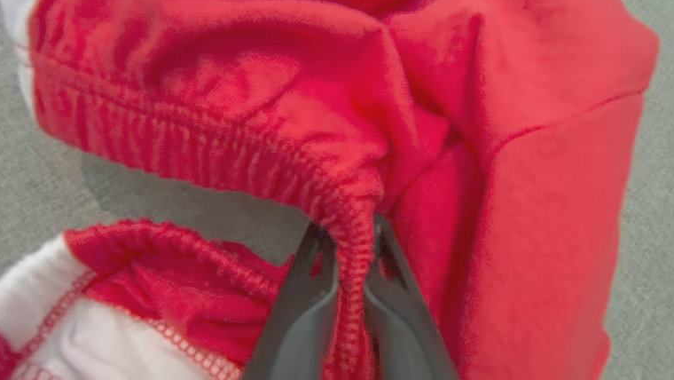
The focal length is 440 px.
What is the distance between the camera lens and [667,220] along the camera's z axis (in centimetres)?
16.4

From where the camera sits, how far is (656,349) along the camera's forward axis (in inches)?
5.49

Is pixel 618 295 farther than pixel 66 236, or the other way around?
pixel 618 295

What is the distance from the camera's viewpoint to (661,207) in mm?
166

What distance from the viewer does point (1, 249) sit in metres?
0.103

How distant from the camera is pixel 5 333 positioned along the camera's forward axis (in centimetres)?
9.8

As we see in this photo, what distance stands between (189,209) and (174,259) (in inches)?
0.57

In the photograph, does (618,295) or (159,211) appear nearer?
(159,211)

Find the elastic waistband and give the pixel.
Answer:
(231, 146)

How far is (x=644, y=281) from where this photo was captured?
0.148 m

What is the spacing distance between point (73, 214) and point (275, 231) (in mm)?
52

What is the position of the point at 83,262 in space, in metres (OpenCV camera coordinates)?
(-0.064, 0.018, 0.108)

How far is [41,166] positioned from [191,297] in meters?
0.054

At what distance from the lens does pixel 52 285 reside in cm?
10.5

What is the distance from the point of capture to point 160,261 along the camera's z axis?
112 millimetres

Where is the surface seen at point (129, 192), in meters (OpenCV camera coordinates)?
(-0.056, 0.001, 0.116)
